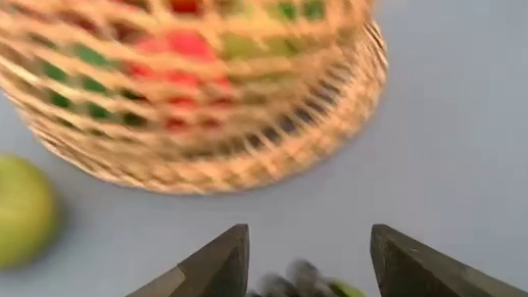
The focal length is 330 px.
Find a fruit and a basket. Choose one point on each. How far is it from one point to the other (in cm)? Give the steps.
Fruit: at (3, 197), depth ≈ 21.4 cm
Basket: at (191, 95), depth ≈ 20.6 cm
Difference across the image ≈ 14.1 cm
Depth difference = 21.4 − 20.6 = 0.8 cm
Straight-line distance = √(difference across the image² + depth difference²) = √(14.1² + 0.8²) = 14.1 cm
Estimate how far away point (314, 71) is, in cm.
23.0
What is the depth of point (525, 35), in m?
0.378
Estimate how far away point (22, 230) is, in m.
0.222
